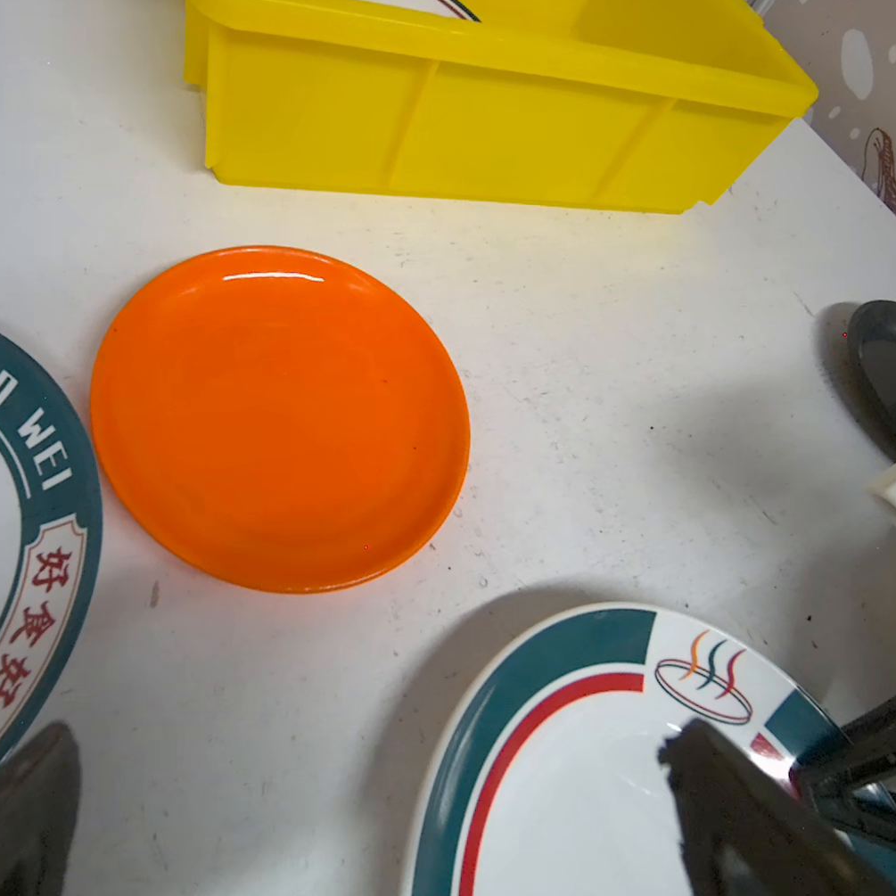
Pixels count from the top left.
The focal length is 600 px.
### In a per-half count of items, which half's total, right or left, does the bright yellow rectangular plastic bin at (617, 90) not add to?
Left

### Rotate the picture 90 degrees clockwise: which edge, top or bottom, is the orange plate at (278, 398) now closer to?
Top

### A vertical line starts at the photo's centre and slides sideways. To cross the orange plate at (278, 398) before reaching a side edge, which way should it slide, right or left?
Left

